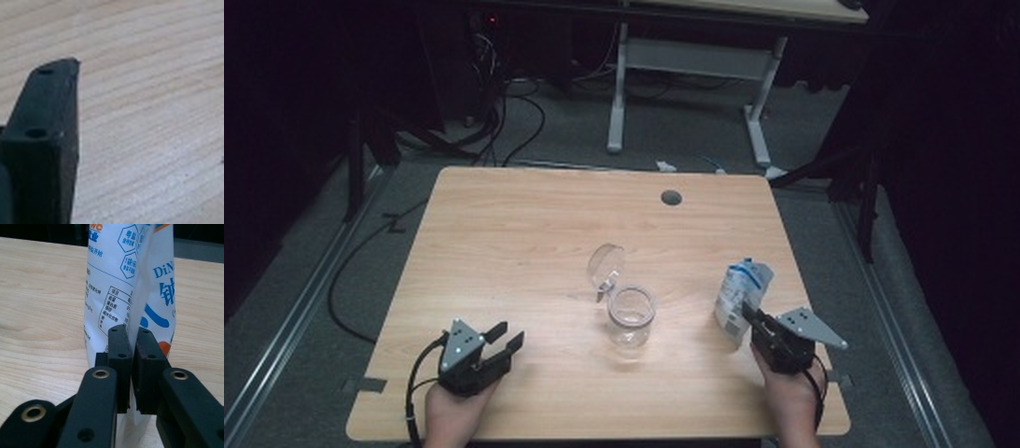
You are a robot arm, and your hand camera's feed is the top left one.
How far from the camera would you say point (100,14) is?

I'd say 214 millimetres.

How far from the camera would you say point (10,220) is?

I'd say 62 millimetres.

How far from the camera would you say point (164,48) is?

I'd say 204 millimetres.

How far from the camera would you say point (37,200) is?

I'd say 77 millimetres.

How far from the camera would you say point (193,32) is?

I'd say 212 millimetres.

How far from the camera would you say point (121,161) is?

I'd say 163 millimetres.

